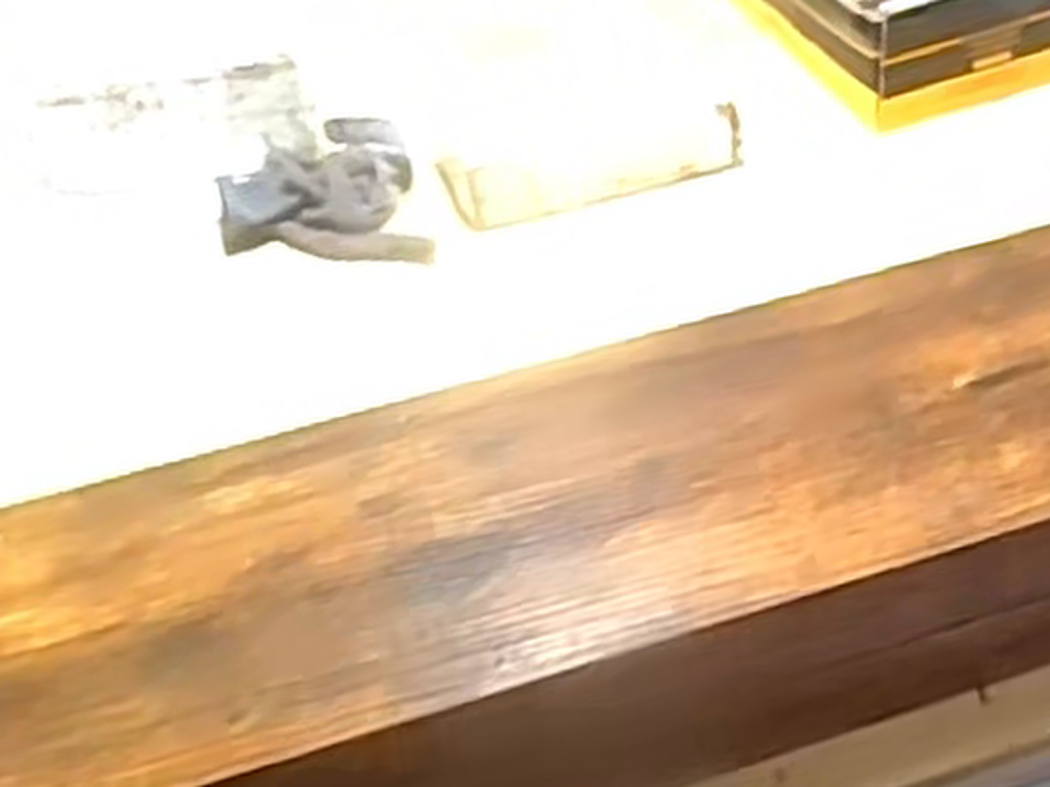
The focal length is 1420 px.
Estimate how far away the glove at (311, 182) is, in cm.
104.9
